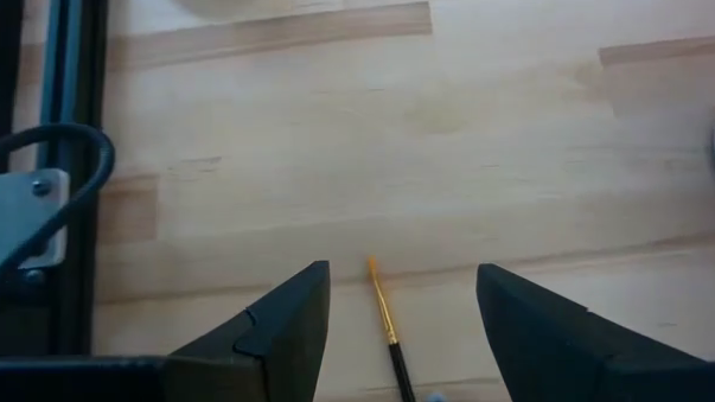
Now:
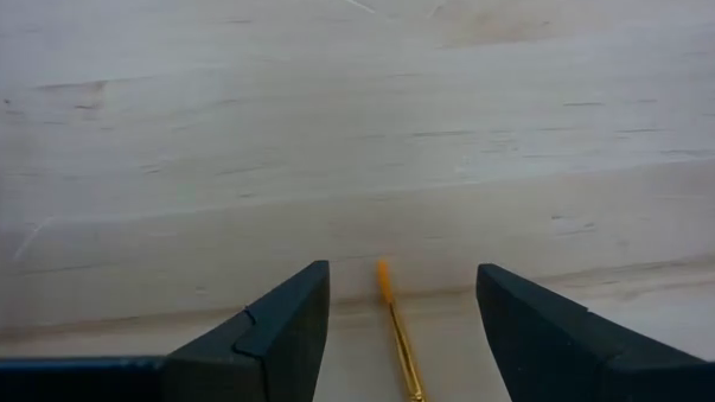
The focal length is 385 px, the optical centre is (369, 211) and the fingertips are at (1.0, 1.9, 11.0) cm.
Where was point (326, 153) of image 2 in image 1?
[340, 195]
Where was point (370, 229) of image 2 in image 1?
[363, 238]
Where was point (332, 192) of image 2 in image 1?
[342, 217]
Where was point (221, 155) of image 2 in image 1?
[280, 196]
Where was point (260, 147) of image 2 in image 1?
[302, 192]
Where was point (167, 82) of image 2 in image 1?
[252, 156]
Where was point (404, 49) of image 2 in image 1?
[387, 136]
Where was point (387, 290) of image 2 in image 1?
[374, 273]
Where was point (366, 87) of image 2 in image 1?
[365, 158]
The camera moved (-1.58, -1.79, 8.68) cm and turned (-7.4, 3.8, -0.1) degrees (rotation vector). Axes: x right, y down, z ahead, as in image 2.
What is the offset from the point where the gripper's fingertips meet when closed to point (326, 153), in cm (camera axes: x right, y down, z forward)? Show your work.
Same point in image 1: (340, 195)
Lens distortion: small
Corrected for the turn = (340, 195) rotated by (7.4, -3.8, 0.1) degrees = (314, 144)
Parallax in x = 314 - 326 = -12 px
Pixels from centre = 314 - 369 = -55 px
Depth = (focal length * move right - pixels from centre * move ahead) / parallax = (385 * (-1.58) - (-55) * 8.68) / (-12) = (-608.3 - (-477.4)) / (-12) = -130.9 / (-12) = 10.9 cm
Right of the camera = (x - centre x) * depth / focal length = (326 - 369) * 10.9 / 385 = -1.2 cm
Down from the camera = (y - centre y) * depth / focal length = (153 - 211) * 10.9 / 385 = -1.6 cm
From the fingertips = (right, down, depth) - fingertips = (-1.2, -1.6, 10.9) - (1.0, 1.9, 11.0) = (-2.2, -3.5, -0.1) cm
Would the fingertips close on that exact spot? no
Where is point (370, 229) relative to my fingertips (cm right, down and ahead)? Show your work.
Same point in image 1: (363, 238)
Lens distortion: small
Corrected for the turn = (363, 238) rotated by (7.4, -3.8, 0.1) degrees = (337, 188)
Parallax in y = 188 - 229 = -41 px
Pixels from centre = 188 - 211 = -23 px
Depth = (focal length * move down - pixels from centre * move ahead) / parallax = (385 * (-1.79) - (-23) * 8.68) / (-41) = (-689.15 - (-199.64)) / (-41) = -489.51 / (-41) = 11.9 cm
Right of the camera = (x - centre x) * depth / focal length = (370 - 369) * 11.9 / 385 = 0.0 cm
Down from the camera = (y - centre y) * depth / focal length = (229 - 211) * 11.9 / 385 = 0.6 cm
From the fingertips = (right, down, depth) - fingertips = (0.0, 0.6, 11.9) - (1.0, 1.9, 11.0) = (-1.0, -1.3, 0.9) cm
Would the fingertips close on that exact spot? maybe
